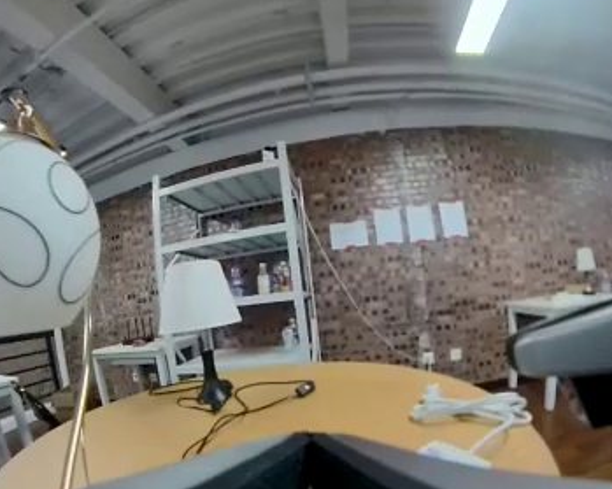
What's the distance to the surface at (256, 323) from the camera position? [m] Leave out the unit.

2.01

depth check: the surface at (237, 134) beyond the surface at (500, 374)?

yep

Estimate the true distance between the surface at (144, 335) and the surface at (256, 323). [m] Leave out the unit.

1.14

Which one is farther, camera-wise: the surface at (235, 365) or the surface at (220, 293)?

surface at (235, 365)

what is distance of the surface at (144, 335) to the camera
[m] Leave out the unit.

2.11

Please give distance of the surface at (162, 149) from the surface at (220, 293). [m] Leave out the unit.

2.40

